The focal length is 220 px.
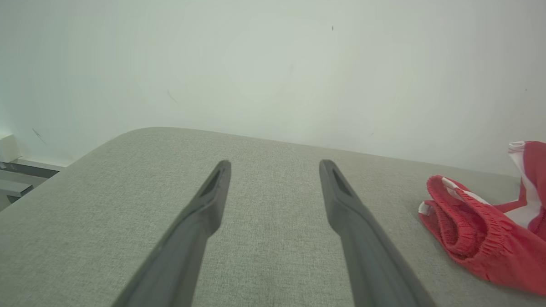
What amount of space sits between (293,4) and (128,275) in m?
0.549

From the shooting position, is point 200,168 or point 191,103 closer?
point 200,168

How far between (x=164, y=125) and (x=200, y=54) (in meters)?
0.223

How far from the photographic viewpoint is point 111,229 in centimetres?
22.3

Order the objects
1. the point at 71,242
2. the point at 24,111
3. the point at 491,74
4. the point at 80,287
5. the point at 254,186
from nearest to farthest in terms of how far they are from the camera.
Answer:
the point at 80,287, the point at 71,242, the point at 254,186, the point at 491,74, the point at 24,111

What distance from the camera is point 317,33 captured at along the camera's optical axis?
1.649 feet

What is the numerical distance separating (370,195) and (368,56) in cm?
36.6

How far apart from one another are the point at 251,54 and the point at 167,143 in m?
0.291

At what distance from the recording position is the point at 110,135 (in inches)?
25.00

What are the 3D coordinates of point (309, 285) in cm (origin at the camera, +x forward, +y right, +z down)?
(20.0, 3.3, 11.7)

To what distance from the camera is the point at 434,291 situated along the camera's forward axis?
0.685 ft

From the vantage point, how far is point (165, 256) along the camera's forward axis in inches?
2.41

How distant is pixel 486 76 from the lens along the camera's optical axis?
1.755ft

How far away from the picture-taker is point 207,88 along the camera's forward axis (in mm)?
567

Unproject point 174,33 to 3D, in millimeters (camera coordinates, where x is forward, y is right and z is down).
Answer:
(510, -233, -285)

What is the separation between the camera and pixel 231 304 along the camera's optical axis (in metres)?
0.181

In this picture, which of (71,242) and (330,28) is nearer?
(71,242)
